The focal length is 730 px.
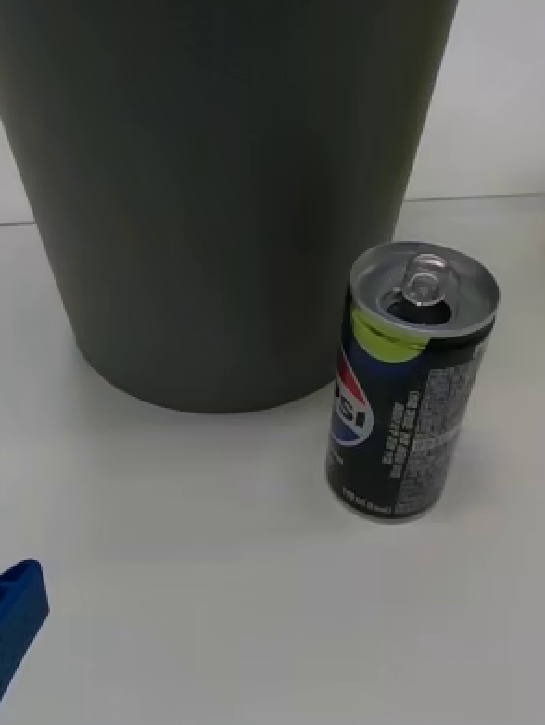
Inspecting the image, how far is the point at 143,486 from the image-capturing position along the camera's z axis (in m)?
0.313

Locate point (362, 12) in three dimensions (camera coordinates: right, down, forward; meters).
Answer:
(0.027, -0.105, 0.216)

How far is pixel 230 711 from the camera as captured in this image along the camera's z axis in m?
0.245

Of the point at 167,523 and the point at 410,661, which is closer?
the point at 410,661

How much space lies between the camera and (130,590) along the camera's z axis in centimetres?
27.7

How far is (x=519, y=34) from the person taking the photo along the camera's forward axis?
734 millimetres

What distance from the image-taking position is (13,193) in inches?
18.95

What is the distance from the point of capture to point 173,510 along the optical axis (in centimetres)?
30.3

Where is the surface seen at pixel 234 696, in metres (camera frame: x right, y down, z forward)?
(-0.013, 0.114, 0.248)

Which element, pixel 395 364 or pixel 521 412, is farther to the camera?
pixel 521 412

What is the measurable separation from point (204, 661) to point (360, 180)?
0.183m

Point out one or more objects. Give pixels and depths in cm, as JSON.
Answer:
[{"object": "gray bin", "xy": [217, 88], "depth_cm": 22.4}, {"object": "can", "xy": [408, 405], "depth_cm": 25.1}]

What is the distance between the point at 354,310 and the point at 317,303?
0.211ft

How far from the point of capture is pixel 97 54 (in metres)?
0.220

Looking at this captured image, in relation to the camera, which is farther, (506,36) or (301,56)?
(506,36)

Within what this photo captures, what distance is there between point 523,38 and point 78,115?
0.633m

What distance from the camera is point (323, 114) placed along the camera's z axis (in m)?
0.240

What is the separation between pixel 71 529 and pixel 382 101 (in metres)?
0.202
